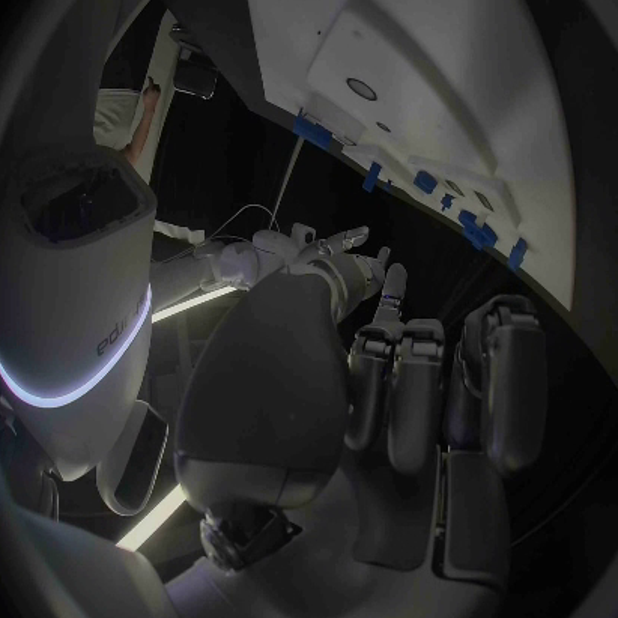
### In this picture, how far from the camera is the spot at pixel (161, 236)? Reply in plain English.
Seen from the camera, the spot at pixel (161, 236) lies at a depth of 131.7 centimeters.

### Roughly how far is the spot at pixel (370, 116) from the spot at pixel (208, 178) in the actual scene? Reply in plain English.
Measured in 3D, the distance from the spot at pixel (370, 116) to the spot at pixel (208, 178) is 138.7 centimeters.

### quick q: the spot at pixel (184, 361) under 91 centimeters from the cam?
No

